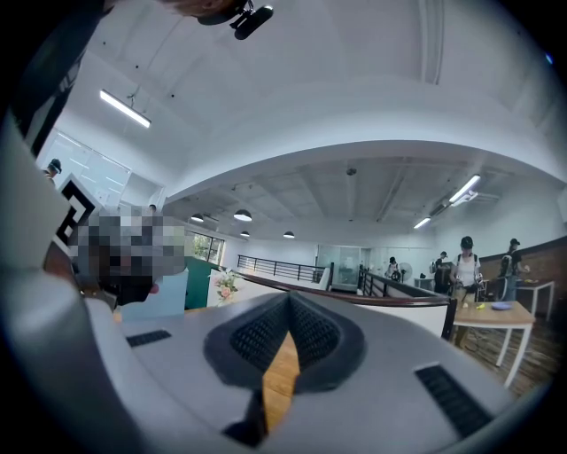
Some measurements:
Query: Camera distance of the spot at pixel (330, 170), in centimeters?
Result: 333.3
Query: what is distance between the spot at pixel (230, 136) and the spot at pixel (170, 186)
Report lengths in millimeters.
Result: 2174
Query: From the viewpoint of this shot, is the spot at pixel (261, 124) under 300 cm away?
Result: Yes.
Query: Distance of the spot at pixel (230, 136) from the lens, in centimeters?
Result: 200.0
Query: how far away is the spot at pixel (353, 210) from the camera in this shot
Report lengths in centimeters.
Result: 503.8
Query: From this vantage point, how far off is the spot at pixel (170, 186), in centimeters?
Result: 265.8
